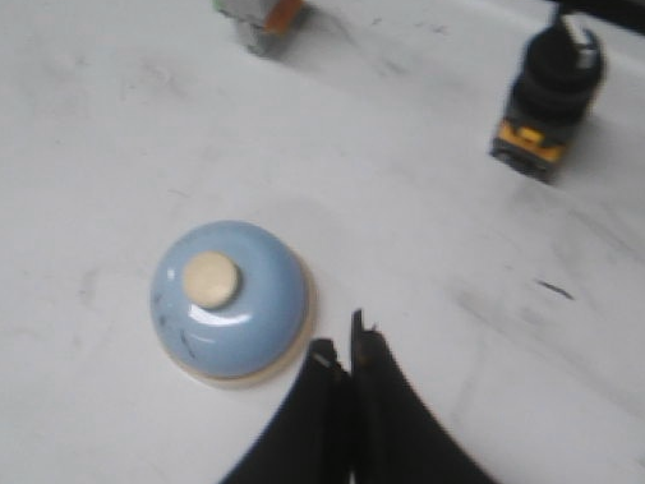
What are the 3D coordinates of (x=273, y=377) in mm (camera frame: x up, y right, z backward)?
(-53, -19, -250)

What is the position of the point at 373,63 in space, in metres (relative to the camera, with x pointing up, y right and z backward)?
(0.085, 0.024, -0.295)

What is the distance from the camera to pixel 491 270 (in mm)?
257

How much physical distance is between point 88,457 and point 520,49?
0.254m

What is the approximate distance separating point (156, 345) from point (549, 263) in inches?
6.41

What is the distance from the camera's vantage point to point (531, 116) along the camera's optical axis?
23.5 cm

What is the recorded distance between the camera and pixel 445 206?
268 millimetres

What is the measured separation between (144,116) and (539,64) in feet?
0.583

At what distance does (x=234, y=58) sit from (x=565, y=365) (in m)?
0.202

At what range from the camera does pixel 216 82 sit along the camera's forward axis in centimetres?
29.9

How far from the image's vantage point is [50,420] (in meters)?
0.250

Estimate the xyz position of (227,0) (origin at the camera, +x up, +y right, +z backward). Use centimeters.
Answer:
(10.4, -4.1, -26.8)

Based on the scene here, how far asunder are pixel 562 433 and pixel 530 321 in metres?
0.042

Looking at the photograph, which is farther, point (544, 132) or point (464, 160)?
point (464, 160)

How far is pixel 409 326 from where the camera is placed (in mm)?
252

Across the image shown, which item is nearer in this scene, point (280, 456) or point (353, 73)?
point (280, 456)

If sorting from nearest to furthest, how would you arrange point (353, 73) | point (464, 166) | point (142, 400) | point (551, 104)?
point (551, 104) → point (142, 400) → point (464, 166) → point (353, 73)

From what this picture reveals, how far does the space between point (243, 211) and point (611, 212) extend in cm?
15.6

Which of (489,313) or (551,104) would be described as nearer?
(551,104)

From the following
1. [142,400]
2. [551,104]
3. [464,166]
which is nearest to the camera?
[551,104]

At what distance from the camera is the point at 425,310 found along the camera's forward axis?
0.254 m

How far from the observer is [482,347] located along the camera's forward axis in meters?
0.247

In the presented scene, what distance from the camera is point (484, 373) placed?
24.3 cm
